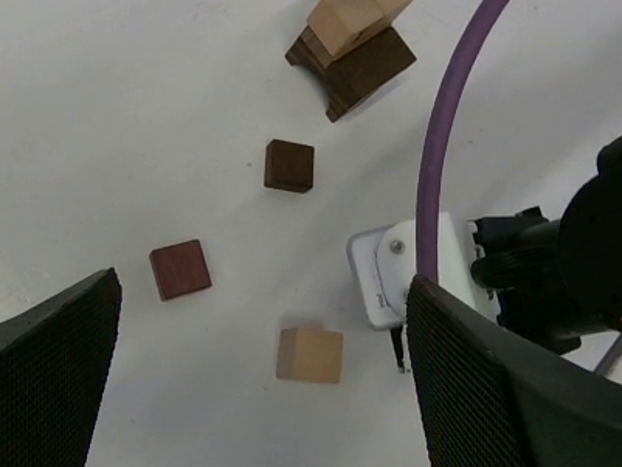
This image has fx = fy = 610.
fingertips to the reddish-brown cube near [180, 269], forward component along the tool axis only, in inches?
5in.
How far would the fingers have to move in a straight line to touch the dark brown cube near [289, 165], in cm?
25cm.
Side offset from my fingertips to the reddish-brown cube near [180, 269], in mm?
55mm left.
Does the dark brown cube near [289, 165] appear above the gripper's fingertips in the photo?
Yes.
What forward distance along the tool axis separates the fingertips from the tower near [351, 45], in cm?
25cm.
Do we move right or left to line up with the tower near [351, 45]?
Right.
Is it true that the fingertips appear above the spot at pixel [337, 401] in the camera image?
Yes.
